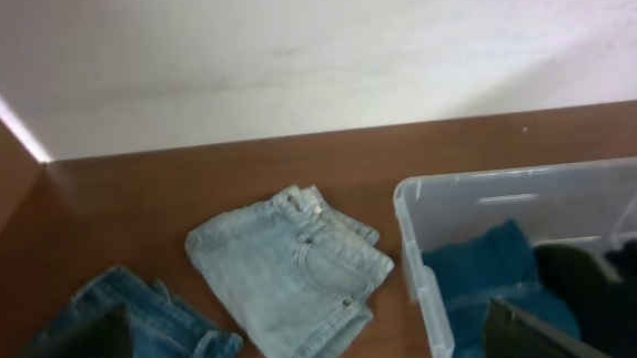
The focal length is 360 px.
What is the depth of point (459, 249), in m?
0.413
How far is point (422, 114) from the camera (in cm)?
67.8
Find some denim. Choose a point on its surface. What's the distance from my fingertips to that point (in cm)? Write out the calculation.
Where the fingertips would meet: pixel (306, 320), depth ≈ 9.5 cm
Denim: pixel (292, 265), depth ≈ 46.9 cm
Ahead = object depth - fingertip depth = 46.9 - 9.5 = 37.4 cm
Right of the fingertips ≈ -2.2 cm
Down from the fingertips ≈ 6.1 cm
Straight-line distance = √(ahead² + right² + down²) = √(37.4² + (-2.2)² + 6.1²) = 38.0 cm
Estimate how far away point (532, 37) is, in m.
0.574
